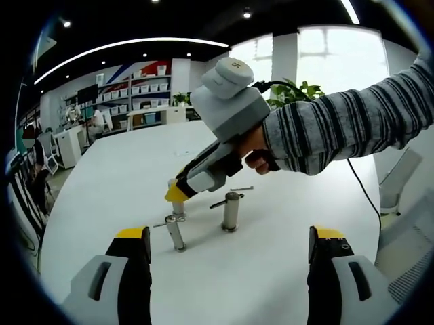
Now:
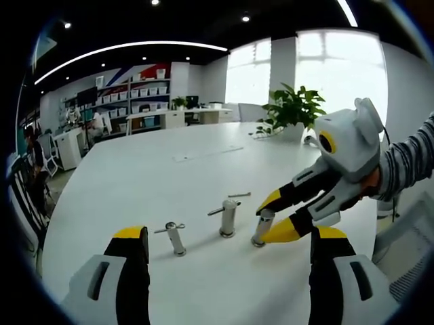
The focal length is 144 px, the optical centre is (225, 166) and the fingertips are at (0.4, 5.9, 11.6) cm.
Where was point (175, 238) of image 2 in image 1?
[175, 233]
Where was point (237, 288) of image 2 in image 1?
[239, 286]
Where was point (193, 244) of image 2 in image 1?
[194, 239]
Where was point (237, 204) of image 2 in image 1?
[240, 196]
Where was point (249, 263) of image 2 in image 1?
[251, 259]
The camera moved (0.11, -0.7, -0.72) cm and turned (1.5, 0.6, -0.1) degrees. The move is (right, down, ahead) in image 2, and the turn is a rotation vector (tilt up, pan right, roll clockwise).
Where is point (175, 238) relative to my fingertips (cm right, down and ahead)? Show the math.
Same point in image 1: (175, 233)
Lens distortion: too large to triangulate
Depth ≈ 15.5 cm
Right of the camera ≈ -6.3 cm
Down from the camera ≈ 9.0 cm
From the fingertips = (right, down, depth) - fingertips = (-6.3, 9.0, 15.5) - (0.4, 5.9, 11.6) = (-6.7, 3.1, 3.9) cm
Is that point where the fingertips would close? no
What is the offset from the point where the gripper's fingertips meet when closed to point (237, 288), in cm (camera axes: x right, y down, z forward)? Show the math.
Same point in image 1: (239, 286)
Lens distortion: too large to triangulate
Depth ≈ 13.0 cm
Right of the camera ≈ 1.4 cm
Down from the camera ≈ 15.3 cm
From the fingertips = (right, down, depth) - fingertips = (1.4, 15.3, 13.0) - (0.4, 5.9, 11.6) = (1.0, 9.4, 1.4) cm
Is that point where the fingertips would close? no
